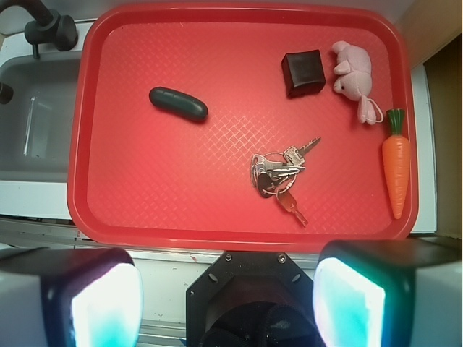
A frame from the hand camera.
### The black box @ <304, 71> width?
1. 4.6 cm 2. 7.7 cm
1

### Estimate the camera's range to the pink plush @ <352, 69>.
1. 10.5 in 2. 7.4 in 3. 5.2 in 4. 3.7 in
1

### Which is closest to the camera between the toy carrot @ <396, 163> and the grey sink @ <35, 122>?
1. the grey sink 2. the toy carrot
2

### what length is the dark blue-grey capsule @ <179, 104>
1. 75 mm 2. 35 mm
1

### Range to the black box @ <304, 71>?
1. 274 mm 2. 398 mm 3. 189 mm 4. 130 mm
1

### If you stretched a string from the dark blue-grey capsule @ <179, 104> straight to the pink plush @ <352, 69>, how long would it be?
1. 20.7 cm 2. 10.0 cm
1

